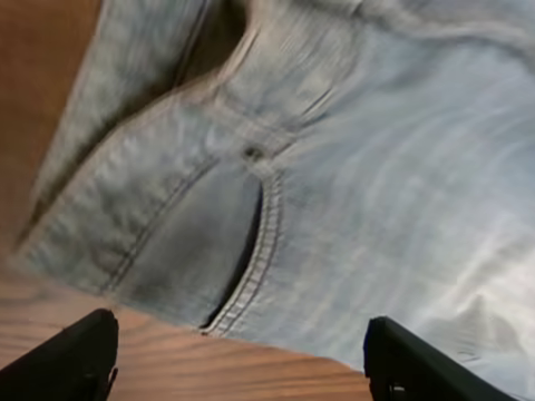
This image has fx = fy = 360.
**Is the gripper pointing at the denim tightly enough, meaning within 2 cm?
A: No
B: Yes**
A

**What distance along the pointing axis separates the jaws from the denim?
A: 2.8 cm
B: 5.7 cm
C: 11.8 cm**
C

